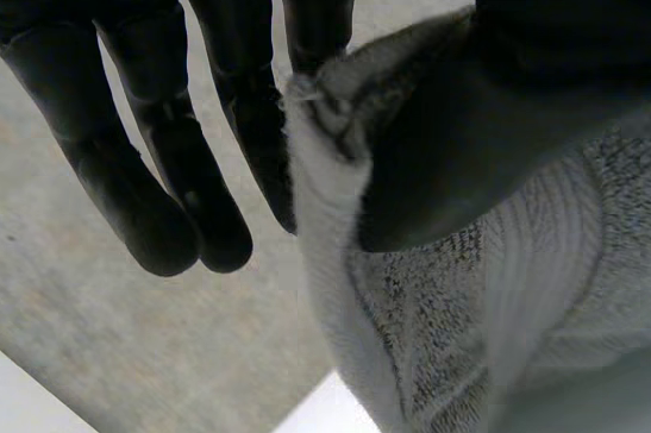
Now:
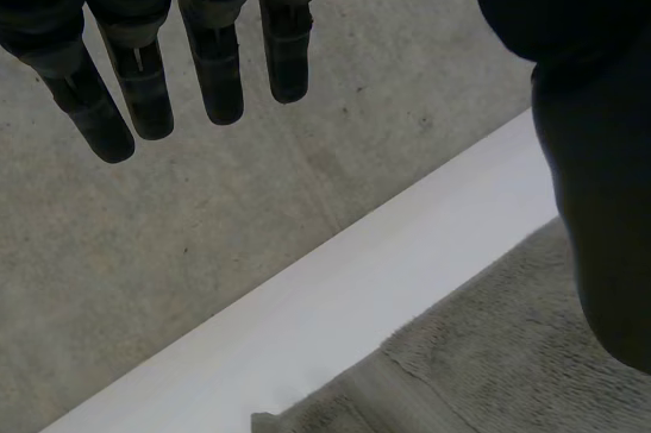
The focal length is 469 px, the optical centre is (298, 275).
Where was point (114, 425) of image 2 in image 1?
out of view
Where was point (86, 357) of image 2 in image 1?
[249, 411]
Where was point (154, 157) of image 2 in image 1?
[271, 227]
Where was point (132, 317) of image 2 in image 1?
[280, 369]
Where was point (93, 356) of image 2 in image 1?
[255, 409]
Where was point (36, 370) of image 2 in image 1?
[212, 430]
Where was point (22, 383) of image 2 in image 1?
out of view
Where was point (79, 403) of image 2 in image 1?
out of view
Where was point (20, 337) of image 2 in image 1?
[194, 405]
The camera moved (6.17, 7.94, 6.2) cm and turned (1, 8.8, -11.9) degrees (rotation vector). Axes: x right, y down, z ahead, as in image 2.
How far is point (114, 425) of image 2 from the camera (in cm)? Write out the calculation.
Match in image 1: out of view, so can't triangulate
Depth ≈ 48.8 cm
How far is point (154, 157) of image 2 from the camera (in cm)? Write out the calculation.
Match in image 1: (271, 227)
Lens distortion: small
With the camera's turn undone = (271, 227) rotated by (-1, -8.8, 11.9) degrees = (208, 222)
Disparity in y = 222 - 157 = 65 px
Pixels from centre = 222 - 275 = -53 px
Depth = (focal length × move down - pixels from centre × move ahead) / disparity = (469 × 7.94 - (-53) × 6.2) / 65 = (3723.86 - (-328.6)) / 65 = 4052.46 / 65 = 62.3 cm
